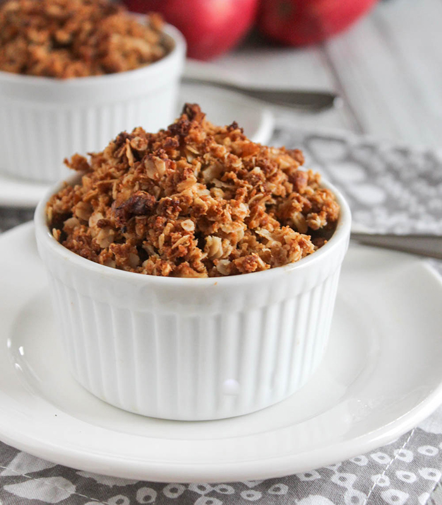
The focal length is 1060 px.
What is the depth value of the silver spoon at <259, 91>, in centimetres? 49.1 centimetres
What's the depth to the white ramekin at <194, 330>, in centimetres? 28.1 centimetres
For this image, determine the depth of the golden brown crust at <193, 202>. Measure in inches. 11.3 inches
